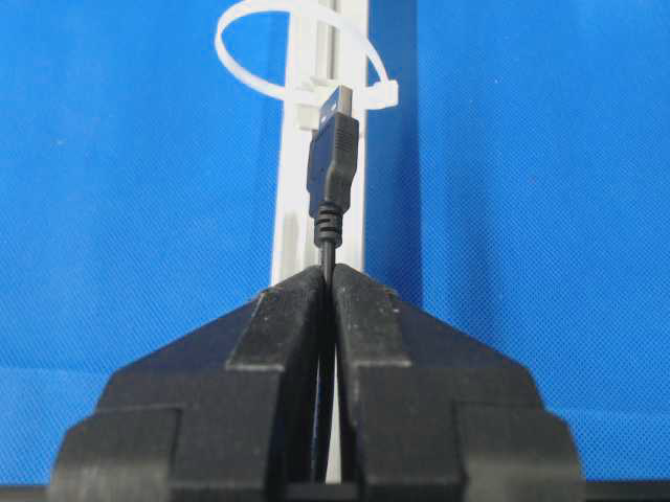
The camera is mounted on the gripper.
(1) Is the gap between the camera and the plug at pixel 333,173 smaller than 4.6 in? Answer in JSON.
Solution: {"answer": false}
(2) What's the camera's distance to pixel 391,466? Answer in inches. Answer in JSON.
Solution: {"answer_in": 2.6}
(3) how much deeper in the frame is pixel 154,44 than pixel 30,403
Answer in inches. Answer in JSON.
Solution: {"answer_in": 2.3}
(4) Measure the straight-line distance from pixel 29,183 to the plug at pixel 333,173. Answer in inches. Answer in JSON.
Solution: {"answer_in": 5.7}
